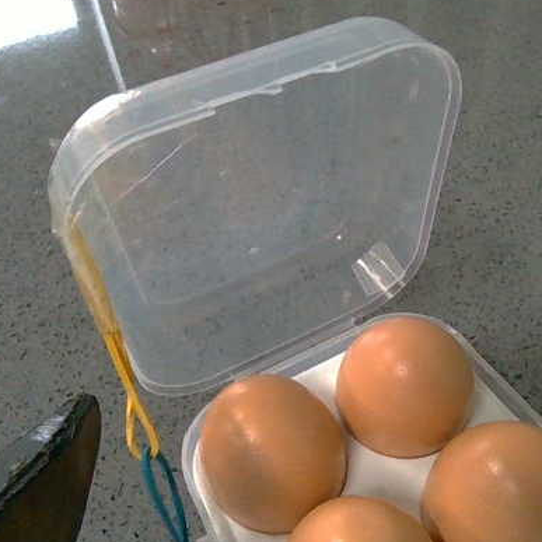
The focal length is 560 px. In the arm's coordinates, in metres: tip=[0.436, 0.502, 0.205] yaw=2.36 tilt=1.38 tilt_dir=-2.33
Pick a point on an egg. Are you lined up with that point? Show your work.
Egg: at (271, 448)
Spot straight below the gripper: (329, 525)
Offset right in the image ≈ -0.014 m
Offset up in the image ≈ 0.023 m
Image right, in the arm's axes = (cos(yaw), sin(yaw)) = (cos(2.36), sin(2.36)) = (-0.710, 0.704)
Image up, in the arm's axes = (-sin(yaw), cos(yaw)) = (-0.704, -0.710)
Move = offset right · image right + offset up · image up = -0.014 · (-0.710, 0.704) + 0.023 · (-0.704, -0.710) = (-0.006, -0.026) m
Goal = tip + move = (0.436, 0.502) + (-0.006, -0.026) = (0.430, 0.476) m
Length of the move = √((-0.006)² + (-0.026)²) = 0.027 m
Lined up (within 0.02 m)? 0.027 ≥ 0.02, so no
